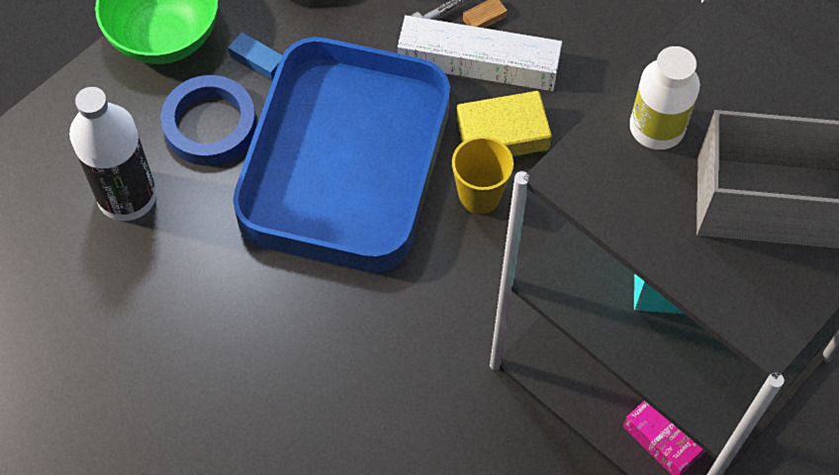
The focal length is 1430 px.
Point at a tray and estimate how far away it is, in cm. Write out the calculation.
Location: (342, 154)
Edges: (257, 129), (429, 177)
Span in pixels = √((429 - 257)² + (177 - 129)²) = 179 px
Actual span ≈ 20.6 cm
Distance from the camera = focal length · actual span / span in pixels = 1430 · 20.6 / 179 = 164.6 cm
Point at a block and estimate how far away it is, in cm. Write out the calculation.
Location: (255, 54)
Edges: (232, 42), (276, 67)
Span in pixels = √((276 - 232)² + (67 - 42)²) = 51 px
Actual span ≈ 6.2 cm
Distance from the camera = focal length · actual span / span in pixels = 1430 · 6.2 / 51 = 173.8 cm
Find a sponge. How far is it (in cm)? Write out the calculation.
Location: (508, 123)
Edges: (460, 136), (547, 121)
Span in pixels = √((547 - 460)² + (136 - 121)²) = 88 px
Actual span ≈ 10.0 cm
Distance from the camera = focal length · actual span / span in pixels = 1430 · 10.0 / 88 = 162.5 cm
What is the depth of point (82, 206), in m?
1.608
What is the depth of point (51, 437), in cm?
148.7
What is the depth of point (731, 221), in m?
1.103
